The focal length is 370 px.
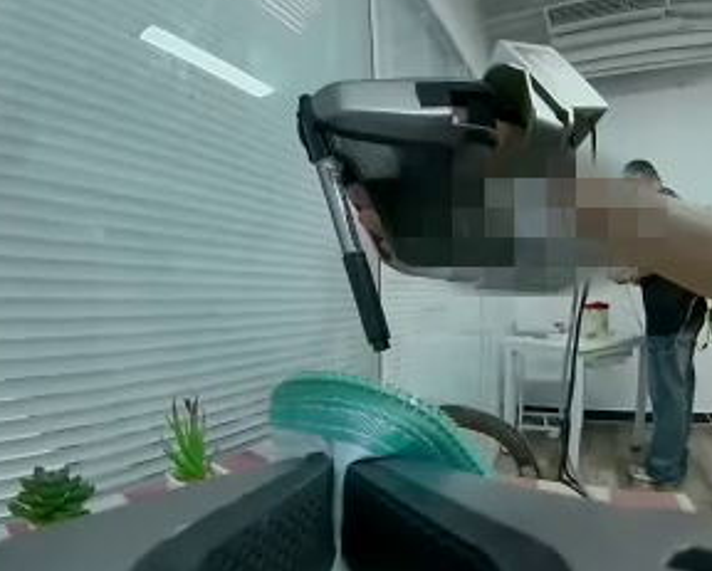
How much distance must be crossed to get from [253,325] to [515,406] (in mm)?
2407

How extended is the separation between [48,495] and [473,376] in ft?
5.744

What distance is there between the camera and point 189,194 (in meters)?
0.508

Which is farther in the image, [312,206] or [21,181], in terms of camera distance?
[312,206]

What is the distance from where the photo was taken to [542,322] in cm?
267.7

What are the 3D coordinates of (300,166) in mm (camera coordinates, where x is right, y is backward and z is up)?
(-110, -716, 238)

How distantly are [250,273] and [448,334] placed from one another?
3.339 ft

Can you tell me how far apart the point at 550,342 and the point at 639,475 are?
96.0 cm

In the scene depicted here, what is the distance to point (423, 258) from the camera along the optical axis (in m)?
0.222

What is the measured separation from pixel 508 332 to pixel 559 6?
236.0 centimetres

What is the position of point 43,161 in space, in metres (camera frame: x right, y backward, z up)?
(-0.358, -0.332, 0.139)

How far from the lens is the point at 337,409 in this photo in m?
0.110

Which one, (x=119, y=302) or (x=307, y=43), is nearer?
(x=119, y=302)

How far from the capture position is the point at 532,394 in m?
2.681

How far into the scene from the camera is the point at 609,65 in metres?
2.333

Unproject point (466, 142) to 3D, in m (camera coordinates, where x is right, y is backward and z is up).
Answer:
(0.062, -0.197, 0.080)

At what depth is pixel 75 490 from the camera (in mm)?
261

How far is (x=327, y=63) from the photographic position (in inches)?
31.35

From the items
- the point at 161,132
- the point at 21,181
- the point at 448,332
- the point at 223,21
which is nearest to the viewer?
the point at 21,181

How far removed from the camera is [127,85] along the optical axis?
412 millimetres

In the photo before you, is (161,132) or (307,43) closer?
(161,132)

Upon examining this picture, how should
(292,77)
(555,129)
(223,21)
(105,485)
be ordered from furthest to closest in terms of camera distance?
1. (292,77)
2. (223,21)
3. (105,485)
4. (555,129)

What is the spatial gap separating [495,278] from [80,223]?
1.467 ft
